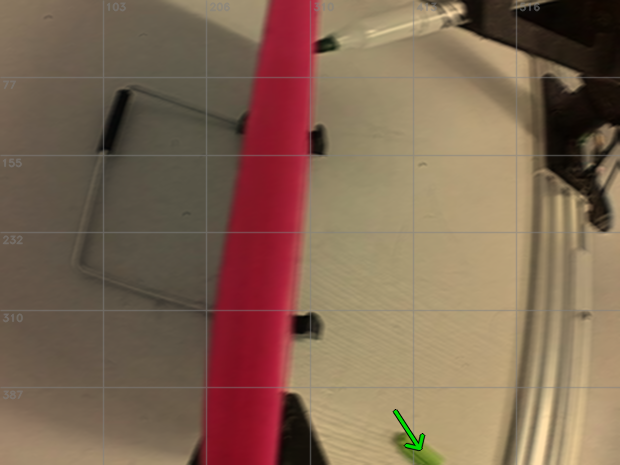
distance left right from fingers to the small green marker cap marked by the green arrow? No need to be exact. Right 12 cm.
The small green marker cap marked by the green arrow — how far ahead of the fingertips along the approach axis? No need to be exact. 12 cm.
